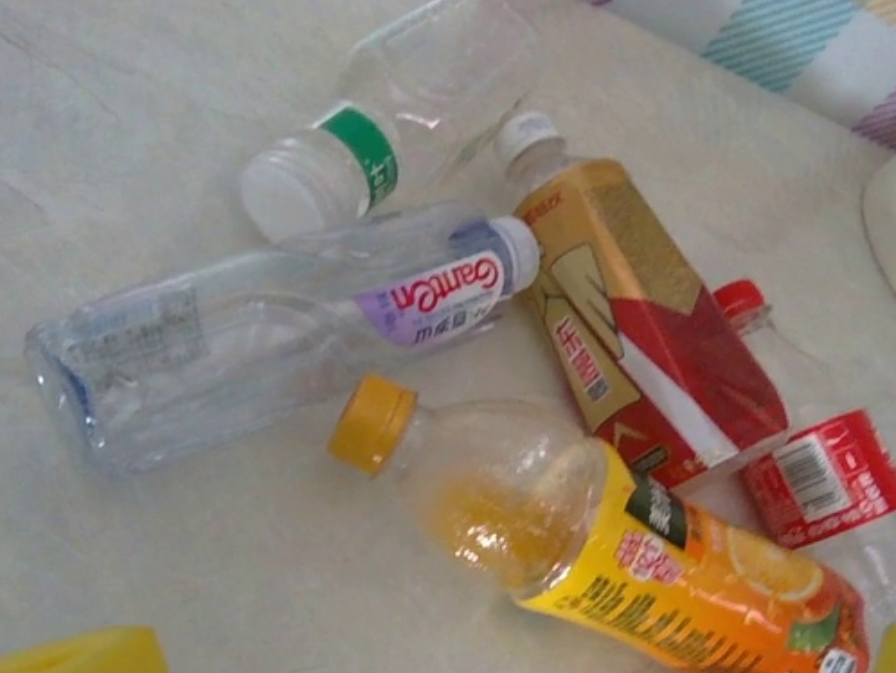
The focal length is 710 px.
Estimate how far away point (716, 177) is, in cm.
46.3
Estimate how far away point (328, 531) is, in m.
0.24
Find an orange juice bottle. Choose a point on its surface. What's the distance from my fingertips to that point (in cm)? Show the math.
Where the fingertips would meet: pixel (519, 663), depth ≈ 9.3 cm
Orange juice bottle: pixel (526, 497), depth ≈ 21.8 cm
Forward = object depth − fingertip depth = 21.8 − 9.3 = 12.5 cm
Right of the fingertips ≈ 0.3 cm
Down from the fingertips ≈ -0.4 cm
Total distance = √(forward² + right² + down²) = √(12.5² + 0.3² + (-0.4)²) = 12.5 cm
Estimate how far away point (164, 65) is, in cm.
29.5
